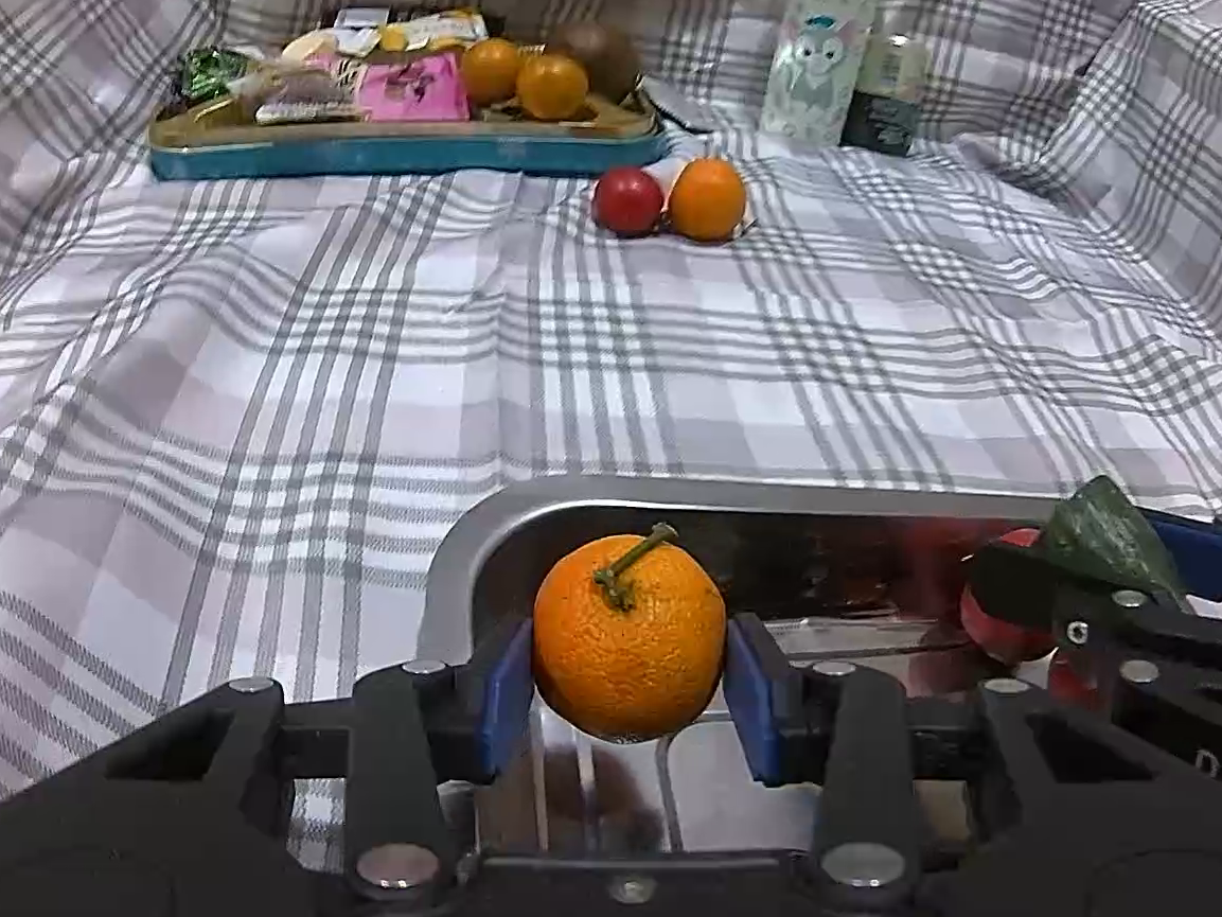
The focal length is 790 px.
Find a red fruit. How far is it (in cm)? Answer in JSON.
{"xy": [629, 203], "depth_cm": 36.6}
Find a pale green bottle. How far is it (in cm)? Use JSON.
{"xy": [824, 27], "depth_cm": 48.8}
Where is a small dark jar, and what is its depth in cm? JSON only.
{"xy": [887, 95], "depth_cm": 53.0}
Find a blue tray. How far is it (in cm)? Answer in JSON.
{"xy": [405, 154], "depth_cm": 39.2}
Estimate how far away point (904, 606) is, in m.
0.242
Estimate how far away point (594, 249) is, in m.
0.360
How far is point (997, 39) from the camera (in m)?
0.526
